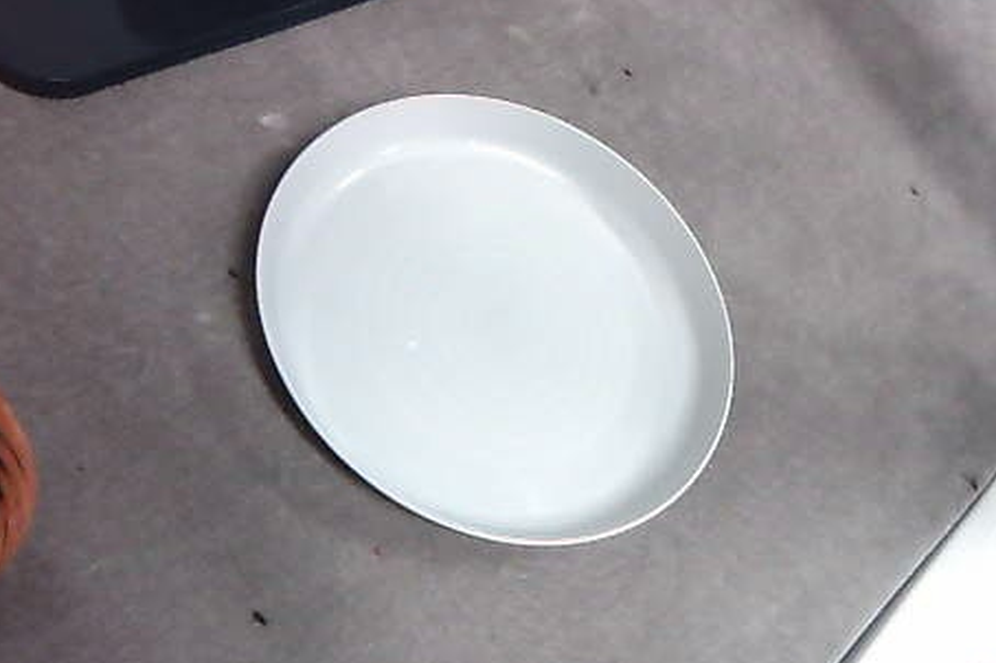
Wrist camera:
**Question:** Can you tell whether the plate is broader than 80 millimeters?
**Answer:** yes

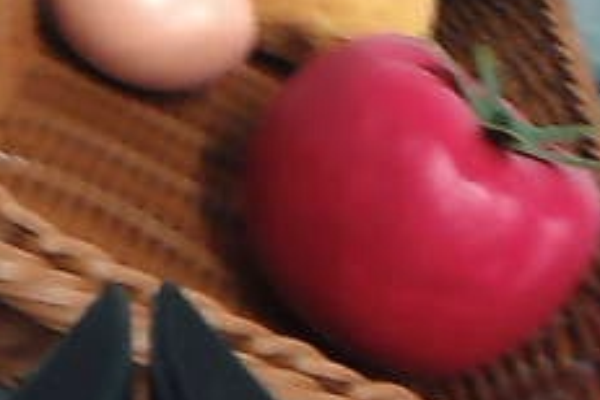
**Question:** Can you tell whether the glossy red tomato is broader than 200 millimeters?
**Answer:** no

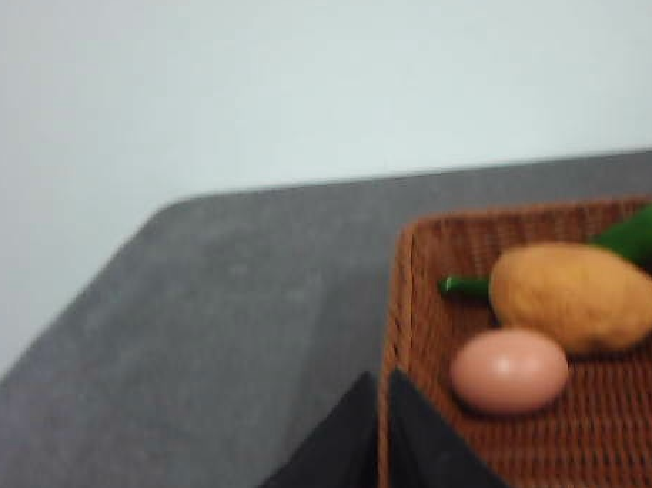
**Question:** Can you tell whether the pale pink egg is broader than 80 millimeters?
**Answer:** no

